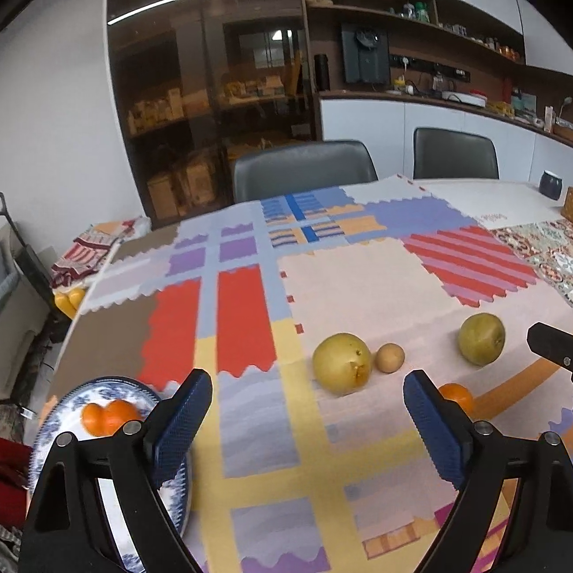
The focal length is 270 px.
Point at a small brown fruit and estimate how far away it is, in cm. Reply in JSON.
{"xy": [390, 358], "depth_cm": 21.7}
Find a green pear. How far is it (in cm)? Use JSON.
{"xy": [481, 338], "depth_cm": 19.8}
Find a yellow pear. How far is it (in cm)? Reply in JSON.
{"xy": [342, 364], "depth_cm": 19.3}
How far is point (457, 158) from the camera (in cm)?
73.9
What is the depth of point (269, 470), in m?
0.172
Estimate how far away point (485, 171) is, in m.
0.746
